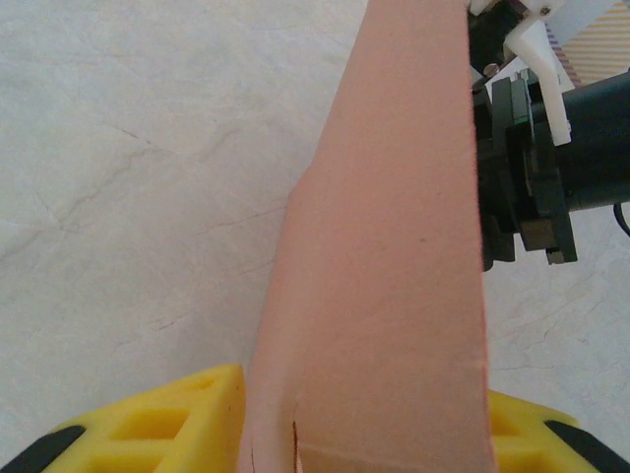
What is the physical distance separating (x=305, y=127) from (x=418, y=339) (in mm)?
257

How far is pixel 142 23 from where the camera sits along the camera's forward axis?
26.1 cm

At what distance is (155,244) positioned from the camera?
210mm

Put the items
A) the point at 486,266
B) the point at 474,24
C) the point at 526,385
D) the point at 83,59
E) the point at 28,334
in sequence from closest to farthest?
the point at 474,24, the point at 28,334, the point at 486,266, the point at 83,59, the point at 526,385

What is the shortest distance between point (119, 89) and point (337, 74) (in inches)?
6.91

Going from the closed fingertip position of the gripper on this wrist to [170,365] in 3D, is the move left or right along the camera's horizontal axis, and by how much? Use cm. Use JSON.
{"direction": "left", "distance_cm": 7.0}

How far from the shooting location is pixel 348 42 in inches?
13.89

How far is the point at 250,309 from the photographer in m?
0.22

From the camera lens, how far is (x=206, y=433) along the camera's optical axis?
6.3 centimetres

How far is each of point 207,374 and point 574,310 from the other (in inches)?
14.79

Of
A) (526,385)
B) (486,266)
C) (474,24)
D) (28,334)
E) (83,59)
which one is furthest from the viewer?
(526,385)

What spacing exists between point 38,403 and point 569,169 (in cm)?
25.0

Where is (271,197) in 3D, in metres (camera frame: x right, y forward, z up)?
(-0.025, 0.254, 0.026)

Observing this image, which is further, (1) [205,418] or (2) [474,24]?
(2) [474,24]

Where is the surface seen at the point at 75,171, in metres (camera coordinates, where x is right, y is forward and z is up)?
(-0.126, 0.206, 0.035)

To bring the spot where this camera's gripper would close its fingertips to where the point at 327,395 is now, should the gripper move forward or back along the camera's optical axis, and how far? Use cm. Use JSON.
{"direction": "back", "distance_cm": 3.3}

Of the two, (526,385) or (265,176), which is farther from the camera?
(526,385)

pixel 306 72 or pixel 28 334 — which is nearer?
pixel 28 334

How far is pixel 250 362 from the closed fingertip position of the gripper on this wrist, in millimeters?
123

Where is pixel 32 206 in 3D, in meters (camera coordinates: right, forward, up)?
(-0.138, 0.191, 0.016)

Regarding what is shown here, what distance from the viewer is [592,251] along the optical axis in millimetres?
399

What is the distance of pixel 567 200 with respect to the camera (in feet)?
0.57

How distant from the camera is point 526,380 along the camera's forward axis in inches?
11.45

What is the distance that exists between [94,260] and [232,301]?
73 millimetres

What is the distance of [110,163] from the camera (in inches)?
8.50

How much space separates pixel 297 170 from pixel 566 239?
0.17m

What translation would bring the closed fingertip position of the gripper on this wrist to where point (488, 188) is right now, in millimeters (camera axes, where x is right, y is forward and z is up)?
(79, 78, 57)
